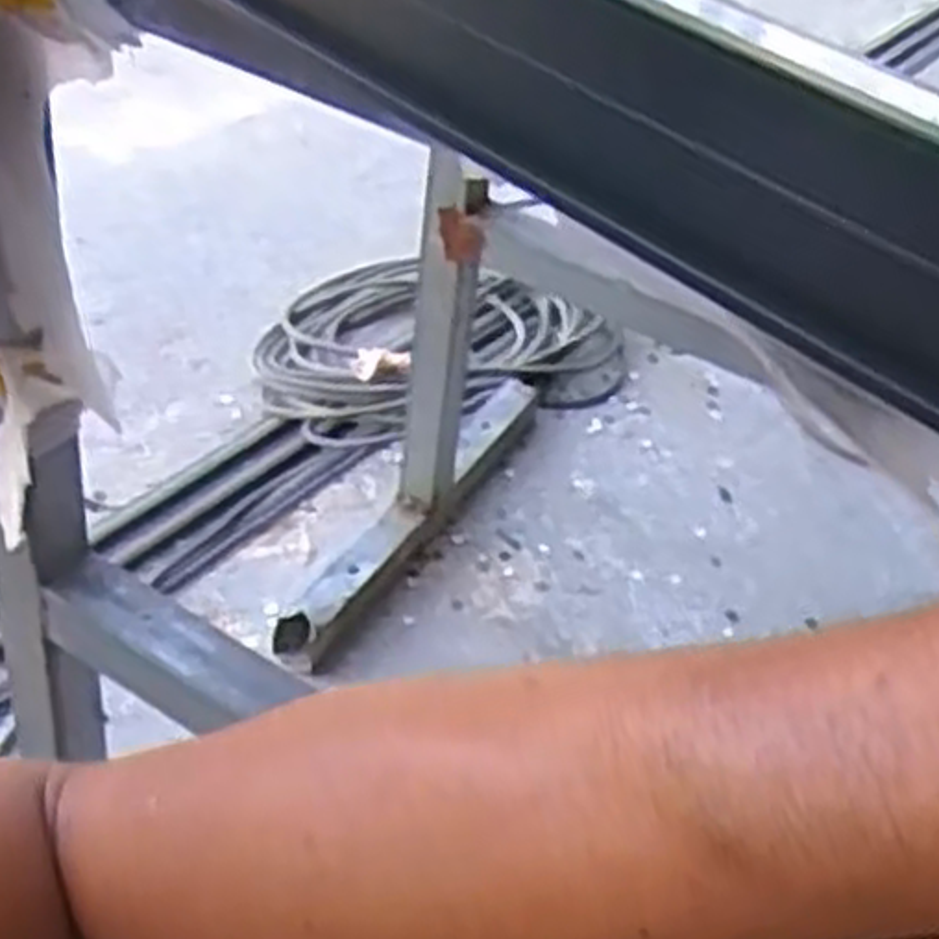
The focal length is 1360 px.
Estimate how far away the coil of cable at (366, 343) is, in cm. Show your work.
Edge pixels: (260, 402), (622, 338)
Physical span ~ 43.0 cm
Span in pixels = sqrt((622 - 260)**2 + (402 - 338)**2) = 368 px
Depth = focal length * physical span / span in pixels = 1360 * 43.0 / 368 = 158.9 cm
